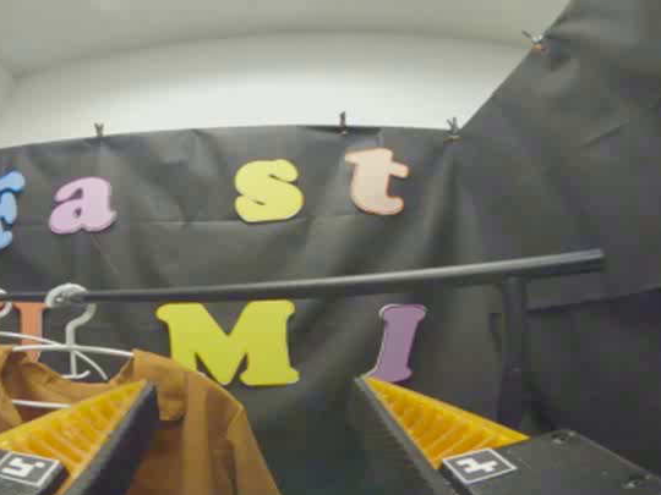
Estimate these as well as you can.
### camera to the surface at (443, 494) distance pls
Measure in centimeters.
7.3 cm

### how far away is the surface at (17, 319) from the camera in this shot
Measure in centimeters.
90.4 cm

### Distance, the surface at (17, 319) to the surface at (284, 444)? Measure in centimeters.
89.5 cm

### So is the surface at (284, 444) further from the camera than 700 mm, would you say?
yes

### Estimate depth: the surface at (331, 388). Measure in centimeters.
104.4 cm

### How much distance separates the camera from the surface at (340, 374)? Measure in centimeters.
105.9 cm

